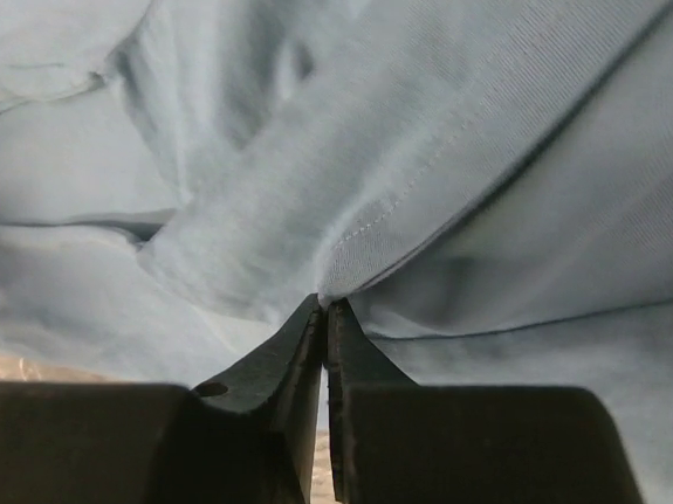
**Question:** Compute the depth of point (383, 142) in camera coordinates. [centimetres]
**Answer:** Somewhere near 14.0 cm.

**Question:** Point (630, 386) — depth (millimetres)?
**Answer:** Somewhere near 133 mm.

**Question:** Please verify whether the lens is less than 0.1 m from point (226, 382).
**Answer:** yes

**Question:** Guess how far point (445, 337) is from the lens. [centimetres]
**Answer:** The depth is 16.0 cm.

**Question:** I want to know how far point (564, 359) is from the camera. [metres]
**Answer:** The depth is 0.141 m.

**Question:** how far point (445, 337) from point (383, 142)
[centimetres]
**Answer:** They're about 7.0 cm apart.

